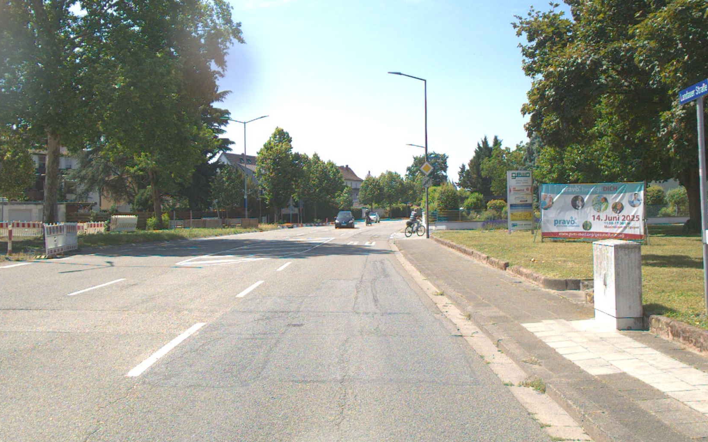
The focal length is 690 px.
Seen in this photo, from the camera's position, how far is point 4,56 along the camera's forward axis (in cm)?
2607

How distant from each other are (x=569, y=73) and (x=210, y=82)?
837 inches

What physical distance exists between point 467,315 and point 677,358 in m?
3.84

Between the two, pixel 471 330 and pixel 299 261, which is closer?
pixel 471 330

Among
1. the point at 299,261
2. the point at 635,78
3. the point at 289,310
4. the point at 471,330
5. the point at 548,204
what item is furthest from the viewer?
the point at 548,204

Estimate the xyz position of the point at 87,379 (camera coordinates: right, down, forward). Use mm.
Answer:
(-2412, 1367, 6297)

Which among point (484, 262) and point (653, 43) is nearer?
point (653, 43)

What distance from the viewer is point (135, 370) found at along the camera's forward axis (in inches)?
260

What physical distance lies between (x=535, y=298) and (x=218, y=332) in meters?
5.28

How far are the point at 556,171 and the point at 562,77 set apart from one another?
916 inches

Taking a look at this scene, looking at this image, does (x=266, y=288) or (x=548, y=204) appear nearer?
(x=266, y=288)

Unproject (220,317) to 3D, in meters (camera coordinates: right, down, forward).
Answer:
(-1.93, 1.33, 9.99)

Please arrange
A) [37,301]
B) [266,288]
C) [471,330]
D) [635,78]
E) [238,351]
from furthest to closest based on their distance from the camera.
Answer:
[635,78] → [266,288] → [37,301] → [471,330] → [238,351]

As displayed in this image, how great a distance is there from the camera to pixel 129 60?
1121 inches

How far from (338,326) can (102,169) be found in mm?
67671

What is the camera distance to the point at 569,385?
5.98 metres

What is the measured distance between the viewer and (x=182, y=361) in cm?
711

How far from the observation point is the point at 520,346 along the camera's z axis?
308 inches

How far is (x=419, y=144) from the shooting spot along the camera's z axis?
1569 inches

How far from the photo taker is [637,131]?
1800 cm

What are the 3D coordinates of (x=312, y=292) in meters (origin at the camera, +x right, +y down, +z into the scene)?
(-0.80, 1.30, 13.27)

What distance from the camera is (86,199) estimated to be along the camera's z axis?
74520 millimetres

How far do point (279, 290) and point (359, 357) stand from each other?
6.31 metres
